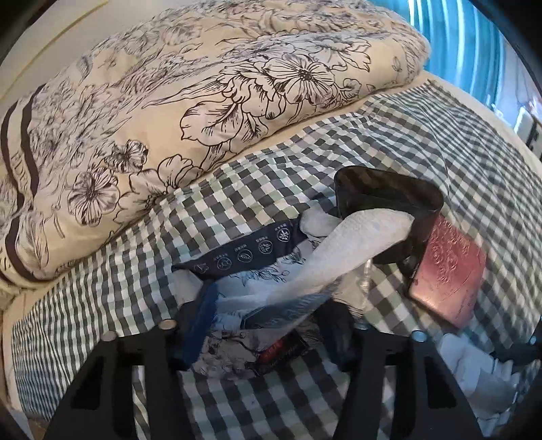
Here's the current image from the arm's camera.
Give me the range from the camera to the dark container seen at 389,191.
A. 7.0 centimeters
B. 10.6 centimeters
B
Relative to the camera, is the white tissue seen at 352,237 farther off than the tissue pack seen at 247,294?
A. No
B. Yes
A
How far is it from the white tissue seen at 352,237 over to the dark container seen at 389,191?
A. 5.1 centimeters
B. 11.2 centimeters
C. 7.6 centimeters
A
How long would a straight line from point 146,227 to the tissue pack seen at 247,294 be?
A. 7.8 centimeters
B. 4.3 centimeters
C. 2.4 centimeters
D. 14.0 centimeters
D
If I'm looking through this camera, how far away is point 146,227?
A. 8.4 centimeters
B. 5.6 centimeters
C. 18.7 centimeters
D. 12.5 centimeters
C
